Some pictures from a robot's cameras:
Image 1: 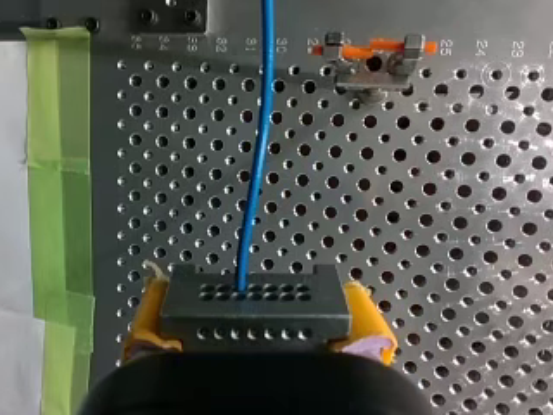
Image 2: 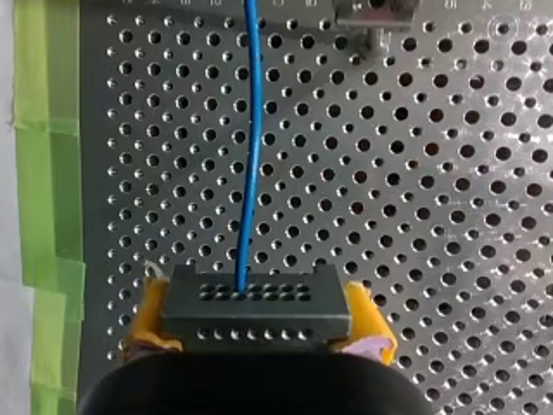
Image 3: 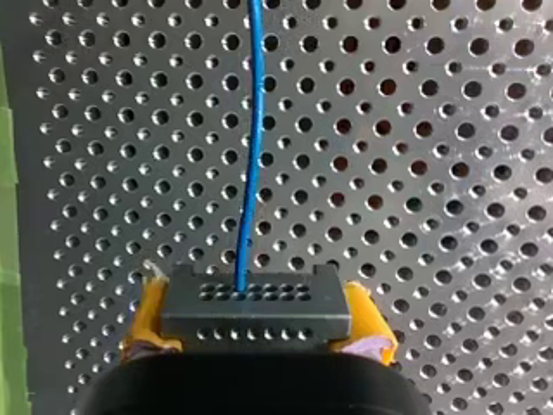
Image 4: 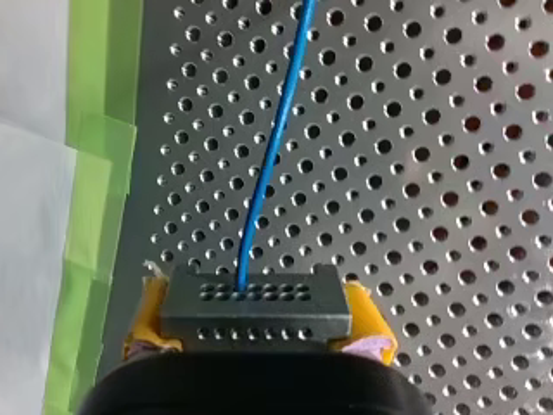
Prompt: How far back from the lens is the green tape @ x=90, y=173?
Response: Estimated at 13.6 inches.

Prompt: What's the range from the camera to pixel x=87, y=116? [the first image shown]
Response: Somewhere near 14.5 inches.

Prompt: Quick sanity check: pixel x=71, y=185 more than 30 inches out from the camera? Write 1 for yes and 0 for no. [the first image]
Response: 0

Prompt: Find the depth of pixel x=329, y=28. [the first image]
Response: About 13.0 inches from the camera.

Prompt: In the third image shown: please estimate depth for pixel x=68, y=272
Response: 12.8 inches or so.

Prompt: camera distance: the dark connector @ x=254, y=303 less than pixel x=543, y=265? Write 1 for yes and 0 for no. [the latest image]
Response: 1

